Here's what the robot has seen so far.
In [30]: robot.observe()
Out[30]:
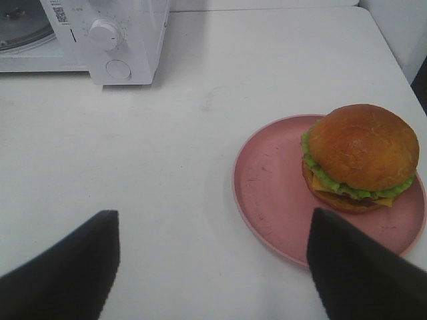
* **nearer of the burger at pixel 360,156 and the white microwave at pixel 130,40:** The burger.
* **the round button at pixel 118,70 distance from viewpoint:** 50 centimetres.
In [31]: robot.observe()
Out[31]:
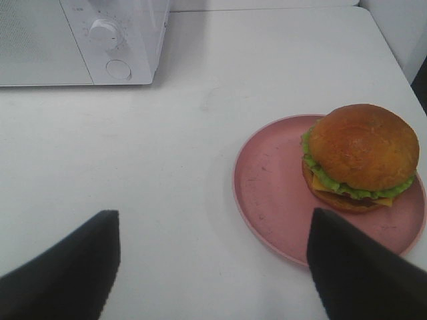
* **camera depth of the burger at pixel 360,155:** 31 centimetres.
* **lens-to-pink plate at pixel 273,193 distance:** 40 centimetres.
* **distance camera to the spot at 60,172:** 44 centimetres.
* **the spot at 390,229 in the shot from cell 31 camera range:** 36 centimetres.
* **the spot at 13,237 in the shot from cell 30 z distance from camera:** 38 centimetres.
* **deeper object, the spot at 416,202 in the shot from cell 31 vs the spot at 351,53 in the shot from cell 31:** The spot at 351,53 in the shot from cell 31.
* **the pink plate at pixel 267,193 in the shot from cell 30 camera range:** 40 centimetres.
